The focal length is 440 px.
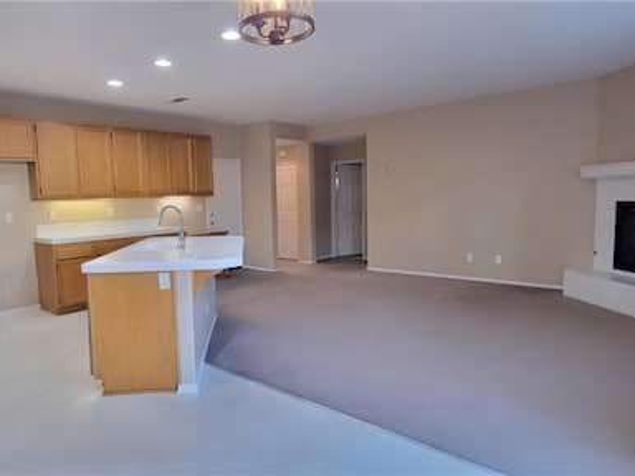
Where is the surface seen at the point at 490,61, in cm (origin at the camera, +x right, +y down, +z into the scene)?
(152, -159, 417)

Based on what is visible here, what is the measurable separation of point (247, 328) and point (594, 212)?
13.0ft

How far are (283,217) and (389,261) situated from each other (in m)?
2.39

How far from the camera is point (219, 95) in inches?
191

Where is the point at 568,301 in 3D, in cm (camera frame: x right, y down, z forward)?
(257, 67, 494)

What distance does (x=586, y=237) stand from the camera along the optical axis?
5237mm

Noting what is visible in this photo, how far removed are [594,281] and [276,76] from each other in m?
3.82

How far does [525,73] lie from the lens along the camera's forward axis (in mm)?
4689

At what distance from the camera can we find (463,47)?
3.68 meters

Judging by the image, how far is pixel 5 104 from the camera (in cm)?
418

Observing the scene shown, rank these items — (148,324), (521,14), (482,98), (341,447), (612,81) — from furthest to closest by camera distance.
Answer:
(482,98)
(612,81)
(521,14)
(148,324)
(341,447)

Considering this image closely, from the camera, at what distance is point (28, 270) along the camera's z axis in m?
4.46

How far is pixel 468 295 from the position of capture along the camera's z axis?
17.3ft

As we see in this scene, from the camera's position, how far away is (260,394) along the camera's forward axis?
2.64 meters

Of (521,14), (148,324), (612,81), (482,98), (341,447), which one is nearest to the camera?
(341,447)

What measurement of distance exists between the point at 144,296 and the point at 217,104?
3442mm

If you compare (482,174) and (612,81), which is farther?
(482,174)

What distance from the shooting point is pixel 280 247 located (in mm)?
8417

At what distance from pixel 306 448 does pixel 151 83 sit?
369 centimetres

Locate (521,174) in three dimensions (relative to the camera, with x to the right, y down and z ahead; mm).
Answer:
(2411, -768, 5624)

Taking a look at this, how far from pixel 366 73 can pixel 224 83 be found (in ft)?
4.63

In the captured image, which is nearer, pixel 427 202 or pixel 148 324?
pixel 148 324

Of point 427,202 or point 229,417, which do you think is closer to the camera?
point 229,417
